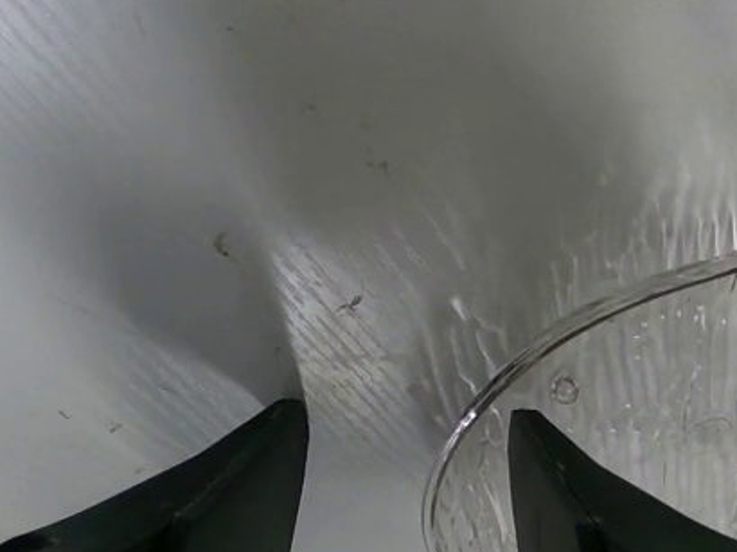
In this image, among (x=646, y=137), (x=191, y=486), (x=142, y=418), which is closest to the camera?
(x=191, y=486)

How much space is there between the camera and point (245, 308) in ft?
0.438

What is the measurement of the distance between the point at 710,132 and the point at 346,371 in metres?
0.082

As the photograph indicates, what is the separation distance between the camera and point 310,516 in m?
0.171

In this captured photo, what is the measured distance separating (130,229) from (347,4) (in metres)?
0.051

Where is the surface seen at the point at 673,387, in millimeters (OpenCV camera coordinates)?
(69, 25, 153)

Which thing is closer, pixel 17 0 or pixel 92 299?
pixel 17 0

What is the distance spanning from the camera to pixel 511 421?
14.6 centimetres

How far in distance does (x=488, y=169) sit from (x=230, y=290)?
51mm

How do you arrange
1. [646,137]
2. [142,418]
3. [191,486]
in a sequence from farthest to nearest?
[142,418] > [646,137] > [191,486]

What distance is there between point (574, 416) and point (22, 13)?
12.8cm

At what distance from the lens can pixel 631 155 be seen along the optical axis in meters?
0.121

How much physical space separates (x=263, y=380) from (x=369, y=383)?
0.022 metres

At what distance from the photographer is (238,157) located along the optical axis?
11.6cm

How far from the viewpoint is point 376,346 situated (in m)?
0.141

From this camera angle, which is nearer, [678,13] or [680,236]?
[678,13]

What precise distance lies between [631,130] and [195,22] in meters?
0.071

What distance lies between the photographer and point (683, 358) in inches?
5.84

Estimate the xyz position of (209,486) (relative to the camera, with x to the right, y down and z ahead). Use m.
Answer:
(-0.021, 0.029, 0.096)

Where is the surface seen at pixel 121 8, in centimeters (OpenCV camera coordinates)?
(-3.3, -3.6, 10.3)

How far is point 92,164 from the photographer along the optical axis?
115 millimetres

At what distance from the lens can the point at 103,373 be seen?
0.457 ft

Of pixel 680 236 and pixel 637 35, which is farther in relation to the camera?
pixel 680 236
